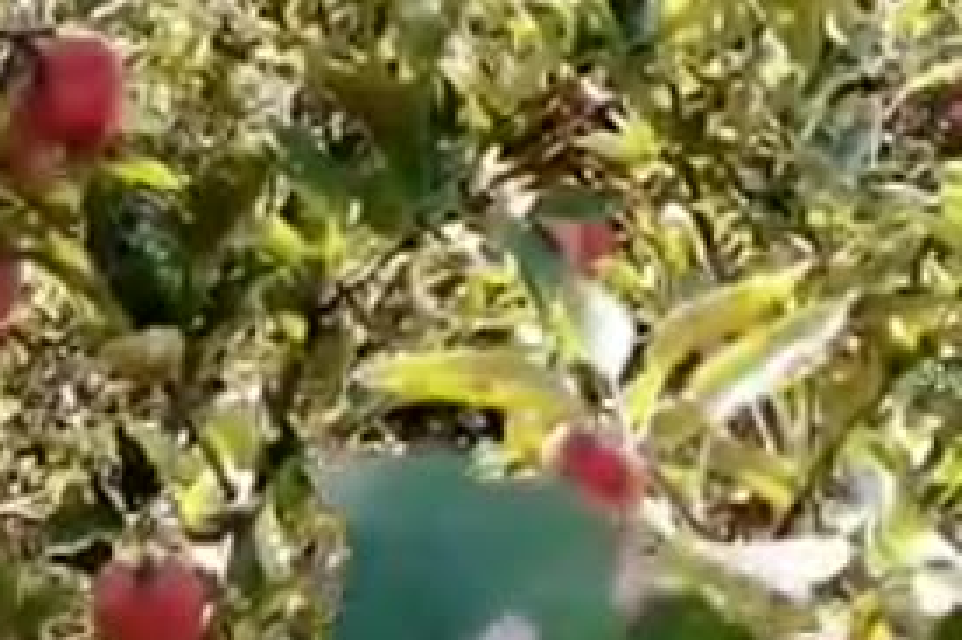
Distance from camera to the yellow-green leaf near (474, 382): does it exceed 1 m? (yes/no) Yes.
What's the camera depth reading for pixel (960, 106)? Use metres. ~4.27 m.
Estimate the distance from the camera to pixel (418, 624). Use metres. ~1.47 m.
What's the camera's distance to pixel (197, 22)? Use metres. ~4.06 m.
Depth of pixel (648, 15) from the viewer? Use metres. ~3.66 m.
